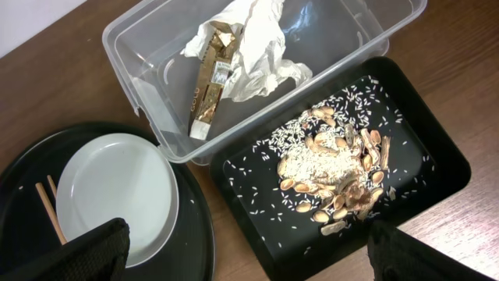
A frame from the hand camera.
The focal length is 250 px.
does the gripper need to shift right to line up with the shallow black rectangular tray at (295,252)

Yep.

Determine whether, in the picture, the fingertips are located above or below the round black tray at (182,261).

Above.

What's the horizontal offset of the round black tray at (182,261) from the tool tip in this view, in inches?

Left by 3.6in.

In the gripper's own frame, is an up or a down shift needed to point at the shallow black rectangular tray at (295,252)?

Down.

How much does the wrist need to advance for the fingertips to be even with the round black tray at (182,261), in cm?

Approximately 17.8cm.

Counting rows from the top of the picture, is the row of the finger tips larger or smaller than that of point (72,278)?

Smaller.

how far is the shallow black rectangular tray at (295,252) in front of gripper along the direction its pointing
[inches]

Approximately 6.8in.

